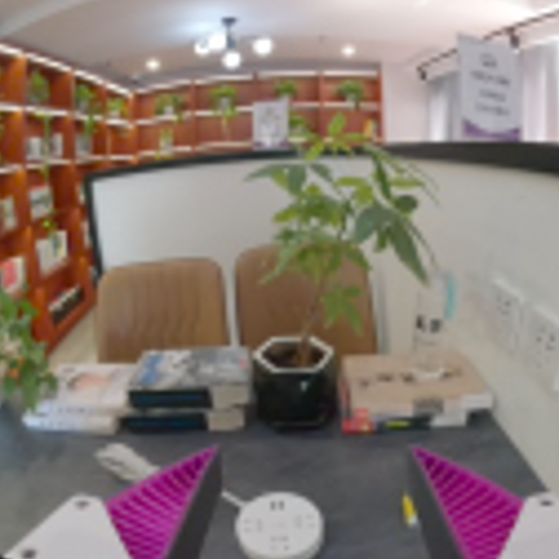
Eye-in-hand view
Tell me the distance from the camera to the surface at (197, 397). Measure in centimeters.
About 59 cm from the camera.
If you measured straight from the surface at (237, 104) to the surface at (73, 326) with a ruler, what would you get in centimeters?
Straight line: 321 cm.
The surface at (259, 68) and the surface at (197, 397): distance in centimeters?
Straight line: 466 cm.
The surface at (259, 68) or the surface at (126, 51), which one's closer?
The surface at (126, 51) is the nearer one.
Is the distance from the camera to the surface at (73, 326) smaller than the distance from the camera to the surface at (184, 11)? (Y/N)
N
